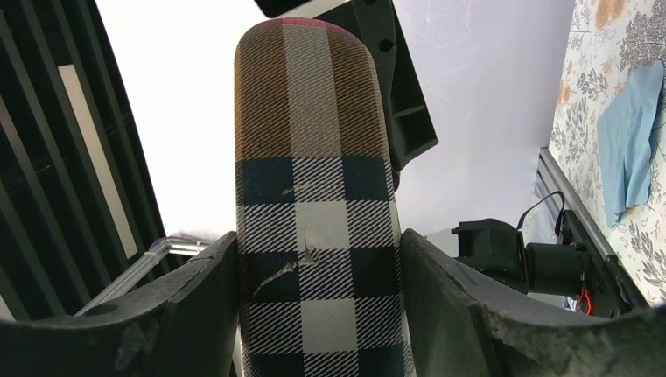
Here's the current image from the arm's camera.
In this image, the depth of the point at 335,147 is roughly 5 inches.
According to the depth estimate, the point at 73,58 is 74 inches from the camera.
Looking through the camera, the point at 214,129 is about 34 inches away.
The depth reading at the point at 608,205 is 16 inches.
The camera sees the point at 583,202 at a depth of 19 inches.
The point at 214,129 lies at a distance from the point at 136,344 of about 34 inches.
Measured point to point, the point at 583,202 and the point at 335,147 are 19 inches apart.
